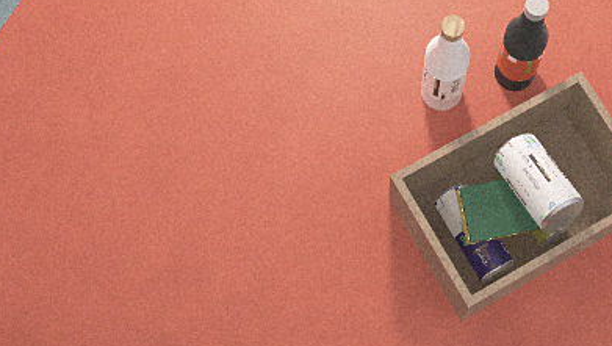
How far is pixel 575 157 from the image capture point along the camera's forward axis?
149.2 cm

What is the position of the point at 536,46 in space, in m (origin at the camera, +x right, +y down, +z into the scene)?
(0.306, -0.169, 1.385)

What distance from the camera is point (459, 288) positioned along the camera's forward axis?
1332 millimetres

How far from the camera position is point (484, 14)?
156.6 centimetres

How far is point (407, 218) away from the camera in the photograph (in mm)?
1422

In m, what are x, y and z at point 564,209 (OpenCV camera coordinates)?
(0.325, 0.046, 1.309)

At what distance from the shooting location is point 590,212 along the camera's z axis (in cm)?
146.8

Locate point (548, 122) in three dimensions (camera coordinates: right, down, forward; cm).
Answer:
(35.2, -7.3, 150.9)

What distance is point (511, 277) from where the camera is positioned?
1332 millimetres

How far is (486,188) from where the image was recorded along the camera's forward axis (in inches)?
54.74

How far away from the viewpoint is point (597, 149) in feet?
4.80

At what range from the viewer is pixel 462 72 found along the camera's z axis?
4.610 ft
